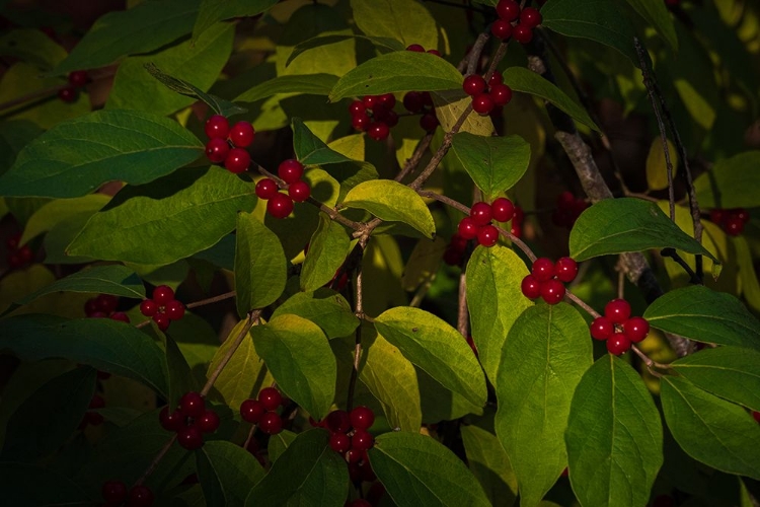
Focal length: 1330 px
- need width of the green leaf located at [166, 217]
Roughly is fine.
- 2cm
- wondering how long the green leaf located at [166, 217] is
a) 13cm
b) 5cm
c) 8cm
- b) 5cm
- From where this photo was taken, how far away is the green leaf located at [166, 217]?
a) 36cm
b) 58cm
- a) 36cm
